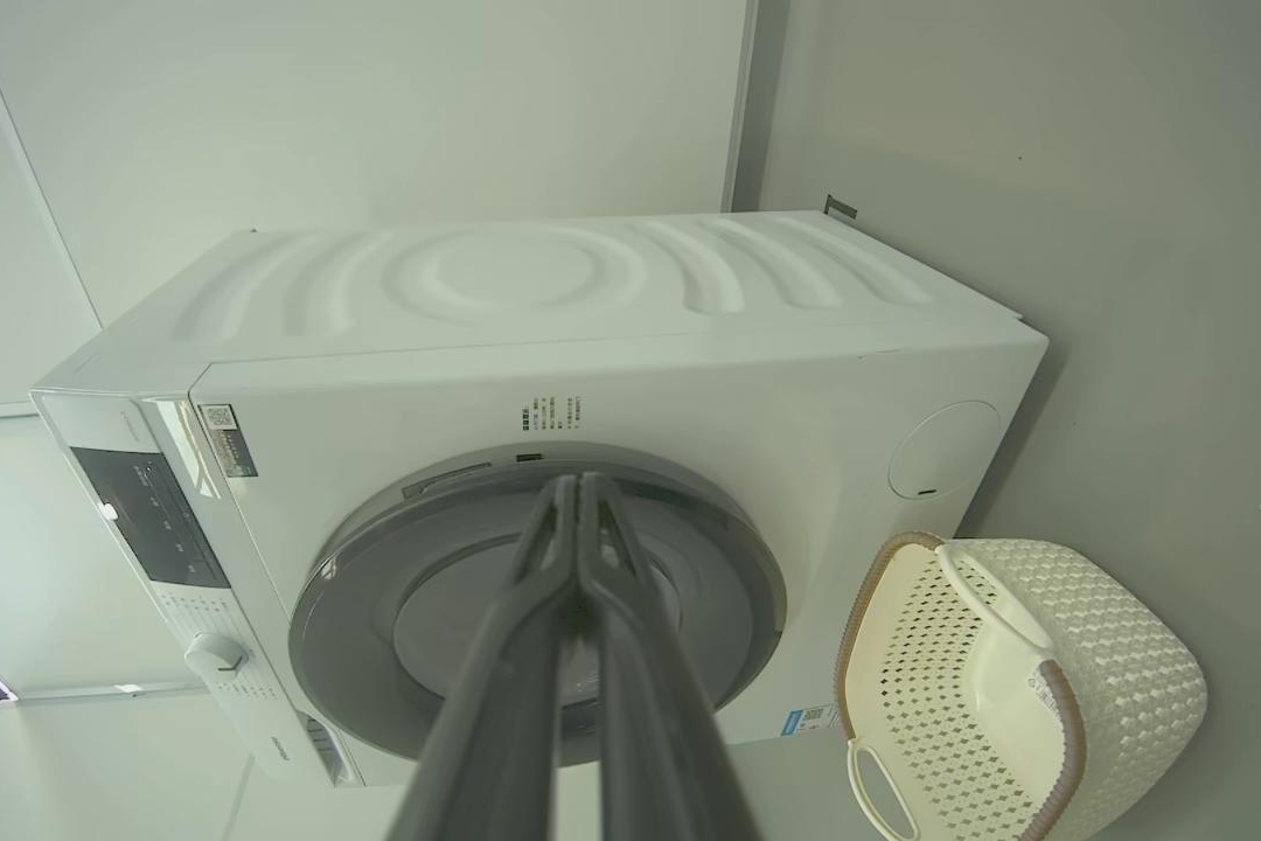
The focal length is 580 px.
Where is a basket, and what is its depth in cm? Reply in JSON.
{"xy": [1123, 676], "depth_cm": 37.6}
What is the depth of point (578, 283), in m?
0.531
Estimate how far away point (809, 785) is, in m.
1.029
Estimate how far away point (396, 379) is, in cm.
41.1
